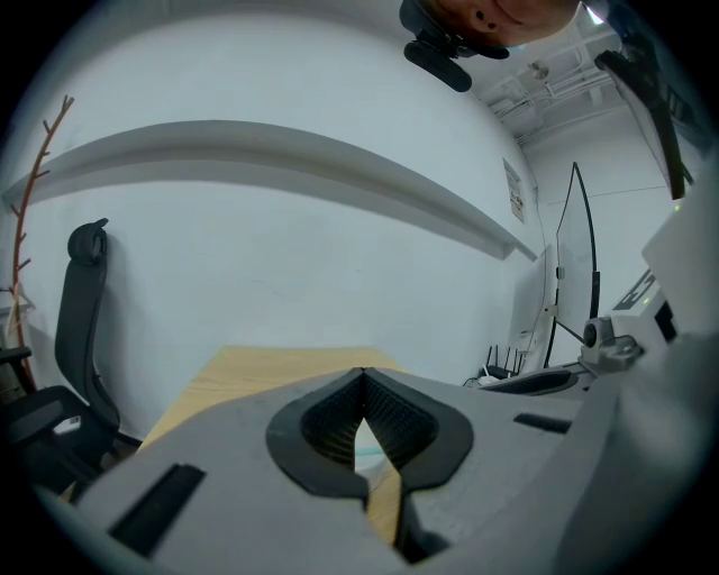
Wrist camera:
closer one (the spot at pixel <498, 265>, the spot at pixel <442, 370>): spot at pixel <442, 370>
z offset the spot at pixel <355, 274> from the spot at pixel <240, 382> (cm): 36.0
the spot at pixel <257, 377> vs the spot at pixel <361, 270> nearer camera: spot at pixel <257, 377>
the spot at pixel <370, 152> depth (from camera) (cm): 51.9
